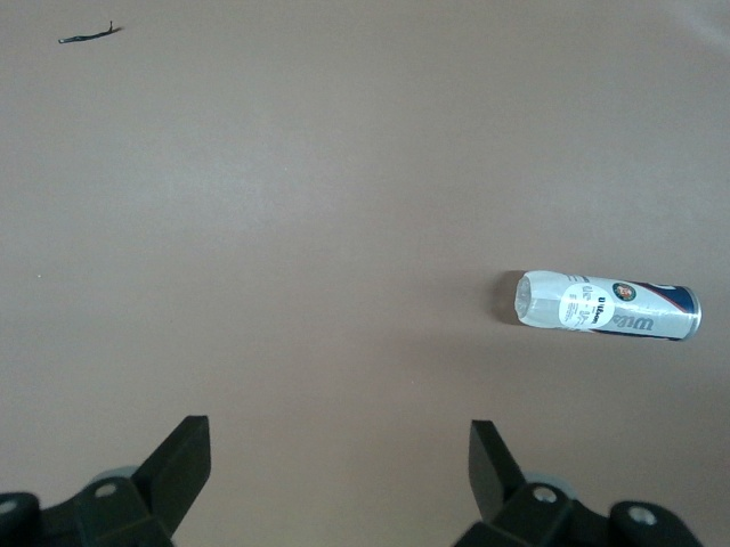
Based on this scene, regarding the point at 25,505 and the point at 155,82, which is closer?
the point at 25,505

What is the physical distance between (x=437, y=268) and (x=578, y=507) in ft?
1.707

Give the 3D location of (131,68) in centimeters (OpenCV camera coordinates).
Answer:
(-32.0, -28.3, 59.1)

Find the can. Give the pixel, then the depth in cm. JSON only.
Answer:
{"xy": [605, 308], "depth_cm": 55.3}

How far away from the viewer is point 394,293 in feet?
2.050

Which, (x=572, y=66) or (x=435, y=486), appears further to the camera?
(x=435, y=486)

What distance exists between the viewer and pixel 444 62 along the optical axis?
589 millimetres

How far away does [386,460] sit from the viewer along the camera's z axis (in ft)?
2.140

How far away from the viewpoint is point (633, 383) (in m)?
0.639

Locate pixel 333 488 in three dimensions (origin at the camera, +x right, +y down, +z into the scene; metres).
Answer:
(-0.052, 0.314, 0.658)

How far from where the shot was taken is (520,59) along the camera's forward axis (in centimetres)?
58.8

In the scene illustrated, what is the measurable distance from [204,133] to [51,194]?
0.232 metres

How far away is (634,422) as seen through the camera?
0.645 m

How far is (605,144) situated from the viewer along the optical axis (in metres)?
0.601

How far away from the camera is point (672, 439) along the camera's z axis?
0.648 m

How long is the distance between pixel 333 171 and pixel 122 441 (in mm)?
504

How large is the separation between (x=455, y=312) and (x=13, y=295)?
63.3cm

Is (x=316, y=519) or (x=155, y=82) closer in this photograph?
(x=155, y=82)
